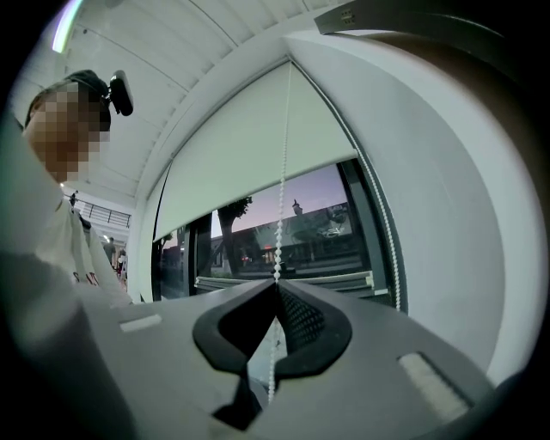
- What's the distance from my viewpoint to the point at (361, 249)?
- approximately 12.2 inches
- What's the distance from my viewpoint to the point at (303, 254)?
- approximately 15.4 inches
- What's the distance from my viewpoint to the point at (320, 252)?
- approximately 14.5 inches
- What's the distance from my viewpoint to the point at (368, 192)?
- approximately 11.7 inches
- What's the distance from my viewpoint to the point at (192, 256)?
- approximately 24.8 inches
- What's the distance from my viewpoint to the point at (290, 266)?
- approximately 15.8 inches
